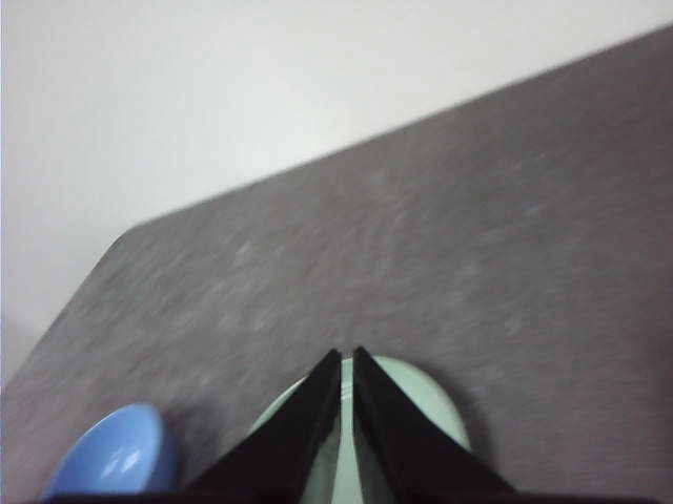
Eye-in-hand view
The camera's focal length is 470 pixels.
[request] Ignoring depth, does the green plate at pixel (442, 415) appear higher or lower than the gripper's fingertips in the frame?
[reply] lower
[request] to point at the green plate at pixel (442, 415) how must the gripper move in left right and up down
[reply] right 68 millimetres / down 159 millimetres
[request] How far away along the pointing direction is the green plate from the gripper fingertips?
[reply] approximately 167 millimetres
